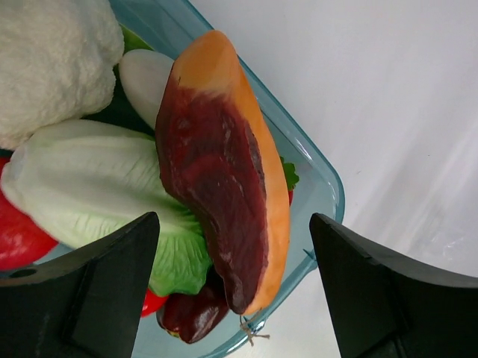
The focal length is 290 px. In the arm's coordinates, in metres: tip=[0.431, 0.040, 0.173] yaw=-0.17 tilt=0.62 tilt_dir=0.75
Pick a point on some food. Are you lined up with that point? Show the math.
Food: at (224, 171)
Spot straight below the gripper: (209, 187)
Gap right in the image ~ 0.012 m
Gap up in the image ~ 0.008 m
Image right, in the arm's axes = (cos(yaw), sin(yaw)) = (cos(-0.17), sin(-0.17)) = (0.986, -0.169)
Image up, in the arm's axes = (-sin(yaw), cos(yaw)) = (0.169, 0.986)
Move = gap right * image right + gap up * image up = 0.012 * (0.986, -0.169) + 0.008 * (0.169, 0.986) = (0.013, 0.006) m
New position = tip + move = (0.431, 0.040) + (0.013, 0.006) = (0.444, 0.046) m
Length of the move = sqrt(0.013**2 + 0.006**2) = 0.014 m
Lined up (within 0.02 m)? 0.014 < 0.02, so yes
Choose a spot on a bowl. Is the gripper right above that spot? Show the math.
Bowl: at (323, 183)
Spot straight below the gripper: (209, 187)
Gap right in the image ~ 0.119 m
Gap up in the image ~ -0.026 m
Image right, in the arm's axes = (cos(yaw), sin(yaw)) = (cos(-0.17), sin(-0.17)) = (0.986, -0.169)
Image up, in the arm's axes = (-sin(yaw), cos(yaw)) = (0.169, 0.986)
Move = gap right * image right + gap up * image up = 0.119 * (0.986, -0.169) + (-0.026) * (0.169, 0.986) = (0.113, -0.046) m
New position = tip + move = (0.431, 0.040) + (0.113, -0.046) = (0.544, -0.006) m
Length of the move = sqrt(0.113**2 + (-0.046)**2) = 0.122 m
Lined up (within 0.02 m)? 0.122 >= 0.02, so no
